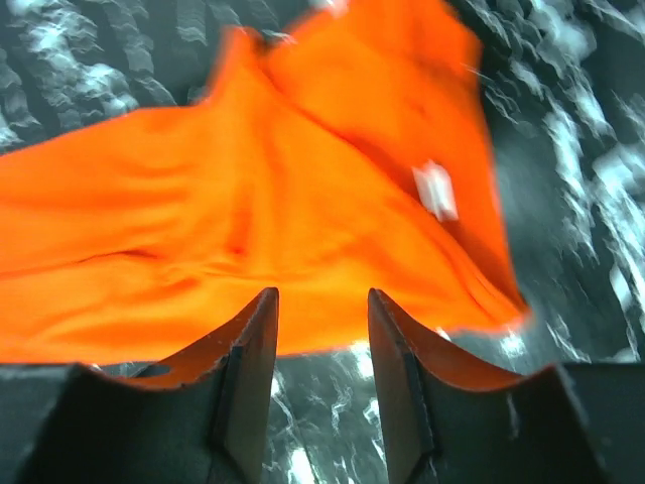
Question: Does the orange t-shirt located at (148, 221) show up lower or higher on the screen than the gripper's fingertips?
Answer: The orange t-shirt located at (148, 221) is higher in the picture.

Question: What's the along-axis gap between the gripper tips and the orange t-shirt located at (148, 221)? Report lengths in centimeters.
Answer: 13.4 cm in the pointing direction.

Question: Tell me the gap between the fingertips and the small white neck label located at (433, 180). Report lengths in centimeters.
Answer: Around 12.2 cm to the small white neck label located at (433, 180).

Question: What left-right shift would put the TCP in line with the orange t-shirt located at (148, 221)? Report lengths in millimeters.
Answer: Close to 138 mm to the left.

